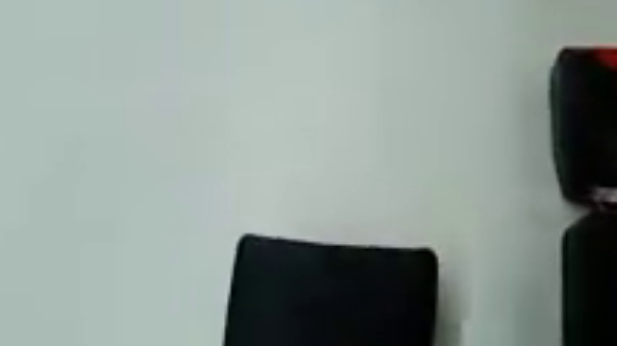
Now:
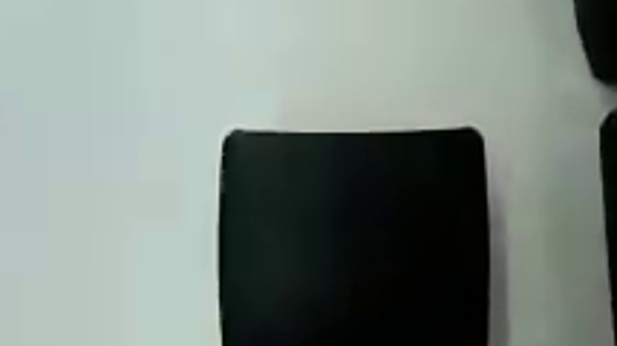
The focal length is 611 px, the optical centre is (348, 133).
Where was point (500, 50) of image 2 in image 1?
[477, 164]
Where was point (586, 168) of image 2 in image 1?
[549, 268]
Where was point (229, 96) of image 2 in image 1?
[231, 188]
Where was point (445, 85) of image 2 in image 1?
[425, 191]
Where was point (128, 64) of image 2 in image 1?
[152, 144]
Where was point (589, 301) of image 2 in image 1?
out of view
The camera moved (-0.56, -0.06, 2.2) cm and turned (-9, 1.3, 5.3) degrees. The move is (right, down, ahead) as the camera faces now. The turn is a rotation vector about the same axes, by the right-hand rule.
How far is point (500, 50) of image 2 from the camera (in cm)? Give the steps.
Match in image 1: (477, 164)
Lens distortion: small
Without the rotation = (477, 164) rotated by (9, -1.3, -5.3) degrees = (461, 56)
Shift in x = 461 - 500 = -39 px
Pixels from centre = 461 - 348 = 113 px
Depth = (focal length · move right - pixels from centre · move ahead) / shift = (611 · (-0.56) - 113 · 2.2) / (-39) = (-342.16 - 248.6) / (-39) = -590.76 / (-39) = 15.1 cm
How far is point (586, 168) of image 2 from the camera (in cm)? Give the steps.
Match in image 1: (549, 268)
Lens distortion: too large to triangulate
Depth by eye ≈ 13.9 cm
